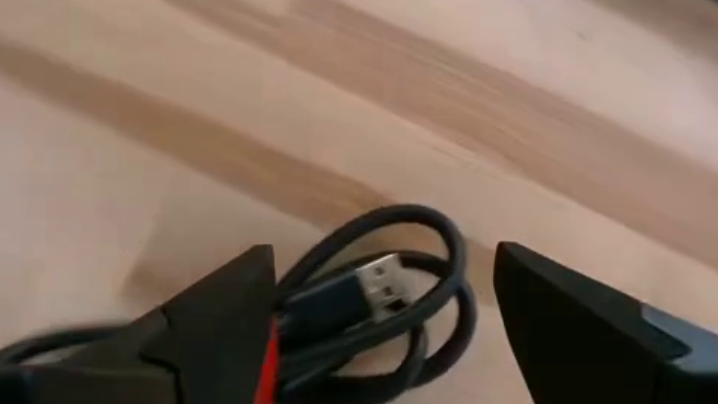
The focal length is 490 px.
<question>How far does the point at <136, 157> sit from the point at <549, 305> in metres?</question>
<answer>0.118</answer>
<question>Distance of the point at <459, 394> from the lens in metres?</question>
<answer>0.151</answer>
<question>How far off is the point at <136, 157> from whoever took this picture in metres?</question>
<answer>0.143</answer>
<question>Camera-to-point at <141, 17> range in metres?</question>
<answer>0.147</answer>
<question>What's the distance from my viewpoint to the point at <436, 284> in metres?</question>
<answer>0.136</answer>
